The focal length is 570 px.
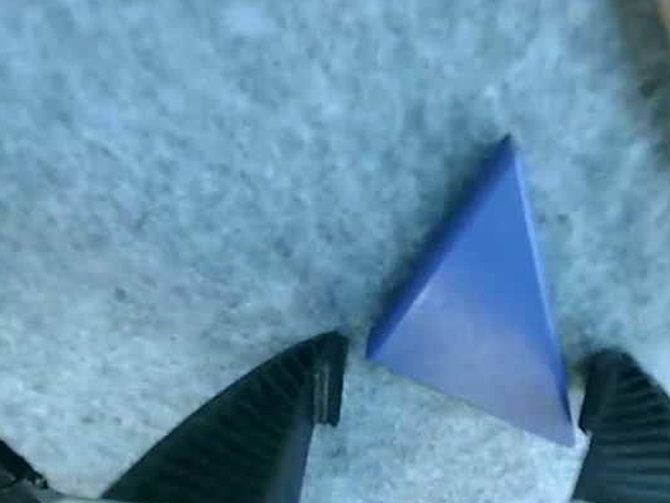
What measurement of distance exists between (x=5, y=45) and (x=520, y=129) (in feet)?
0.26

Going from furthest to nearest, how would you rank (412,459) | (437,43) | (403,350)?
(412,459), (403,350), (437,43)

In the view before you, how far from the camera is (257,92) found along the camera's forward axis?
0.09 meters

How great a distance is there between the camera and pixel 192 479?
8.4 cm

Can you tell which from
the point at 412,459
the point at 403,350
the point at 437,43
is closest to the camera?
the point at 437,43

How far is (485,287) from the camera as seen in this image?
93mm

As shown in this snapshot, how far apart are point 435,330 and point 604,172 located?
0.126ft

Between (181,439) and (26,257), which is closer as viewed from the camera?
(181,439)

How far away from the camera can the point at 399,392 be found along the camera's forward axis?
4.75 inches

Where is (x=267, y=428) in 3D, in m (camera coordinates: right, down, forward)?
(-0.011, 0.028, 0.093)

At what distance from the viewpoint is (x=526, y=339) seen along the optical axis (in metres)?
0.10

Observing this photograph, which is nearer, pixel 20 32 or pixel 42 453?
pixel 20 32

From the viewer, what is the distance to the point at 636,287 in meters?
0.10

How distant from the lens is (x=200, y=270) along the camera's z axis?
4.28 inches

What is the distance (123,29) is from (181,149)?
0.02 meters

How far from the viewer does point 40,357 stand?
124 mm

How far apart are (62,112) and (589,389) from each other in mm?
103

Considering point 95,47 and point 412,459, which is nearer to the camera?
point 95,47

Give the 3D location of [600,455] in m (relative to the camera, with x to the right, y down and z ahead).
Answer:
(0.039, 0.030, 0.084)

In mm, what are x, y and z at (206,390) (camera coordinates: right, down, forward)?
(-27, 29, 125)

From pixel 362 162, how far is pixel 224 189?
24mm

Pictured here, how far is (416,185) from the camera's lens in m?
0.10

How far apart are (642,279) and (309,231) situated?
0.198ft
